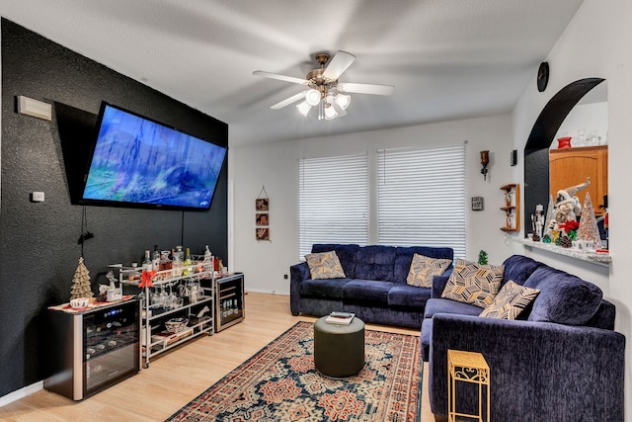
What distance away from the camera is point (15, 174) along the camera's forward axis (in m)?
2.36

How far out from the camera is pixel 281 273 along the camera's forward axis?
18.7 ft

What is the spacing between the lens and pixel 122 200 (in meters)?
3.03

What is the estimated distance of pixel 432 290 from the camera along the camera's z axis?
3.55m

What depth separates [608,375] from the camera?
1.61m

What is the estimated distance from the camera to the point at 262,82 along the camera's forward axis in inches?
129

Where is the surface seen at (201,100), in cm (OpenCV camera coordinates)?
(-135, -130, 378)

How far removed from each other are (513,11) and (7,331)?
419 centimetres

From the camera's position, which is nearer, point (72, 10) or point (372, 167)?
point (72, 10)

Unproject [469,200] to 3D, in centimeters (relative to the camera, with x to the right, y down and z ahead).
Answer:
(219, -15, 456)

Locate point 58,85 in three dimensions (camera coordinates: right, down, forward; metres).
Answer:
(-2.12, -1.03, 2.64)

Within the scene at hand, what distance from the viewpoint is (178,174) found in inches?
137

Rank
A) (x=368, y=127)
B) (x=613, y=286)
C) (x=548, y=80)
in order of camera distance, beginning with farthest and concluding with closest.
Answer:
(x=368, y=127)
(x=548, y=80)
(x=613, y=286)

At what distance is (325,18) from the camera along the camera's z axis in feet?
7.32

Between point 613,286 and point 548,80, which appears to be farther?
point 548,80

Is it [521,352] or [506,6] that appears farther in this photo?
[506,6]

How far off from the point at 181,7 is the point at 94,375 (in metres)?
2.75

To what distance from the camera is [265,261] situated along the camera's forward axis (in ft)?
19.2

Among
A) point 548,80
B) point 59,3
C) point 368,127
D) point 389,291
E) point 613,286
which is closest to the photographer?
point 613,286

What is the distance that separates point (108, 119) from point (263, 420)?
8.28 ft

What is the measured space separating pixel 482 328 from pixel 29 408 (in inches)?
121

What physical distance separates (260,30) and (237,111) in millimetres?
1866

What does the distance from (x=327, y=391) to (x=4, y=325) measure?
237 centimetres
